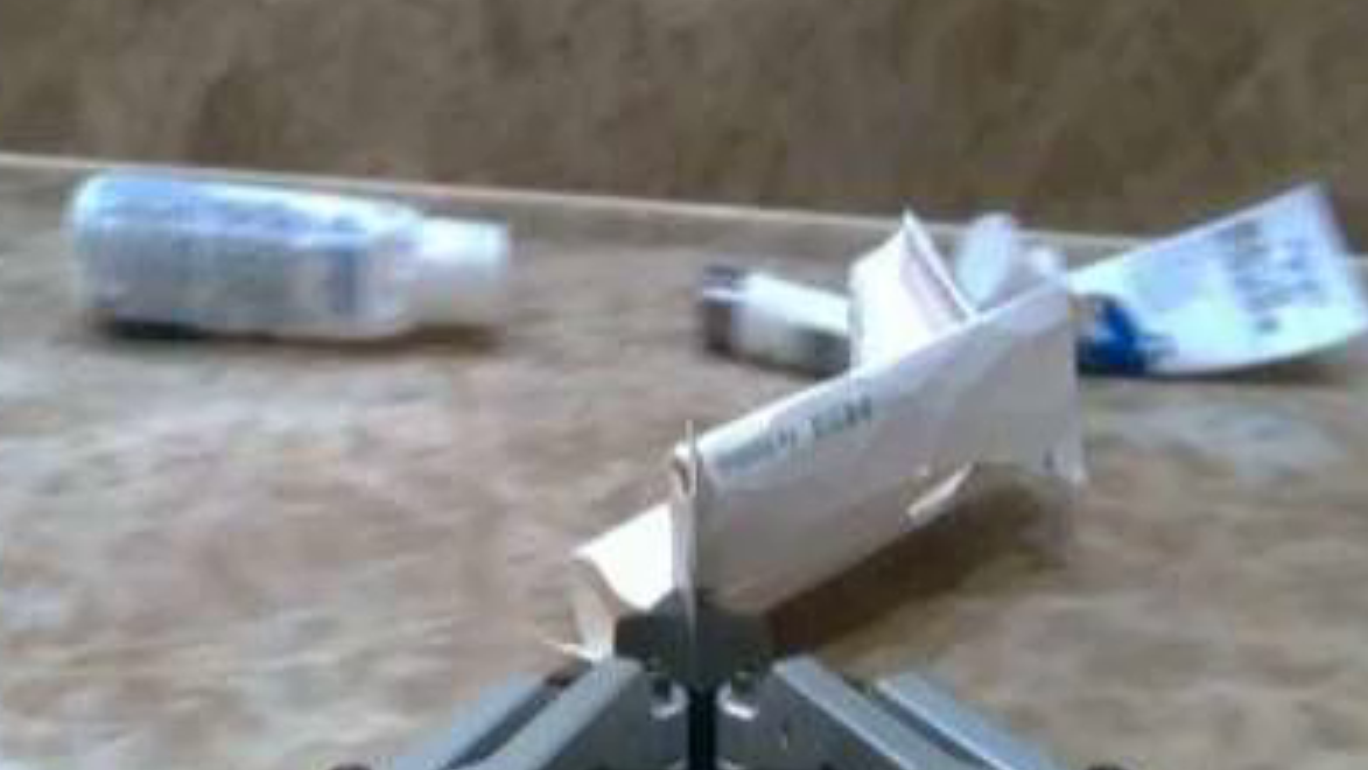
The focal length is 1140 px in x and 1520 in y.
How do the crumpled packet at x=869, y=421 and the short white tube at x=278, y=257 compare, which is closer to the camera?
The crumpled packet, I think.
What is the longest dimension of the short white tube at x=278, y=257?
I'd put the short white tube at x=278, y=257 at 13.6cm.
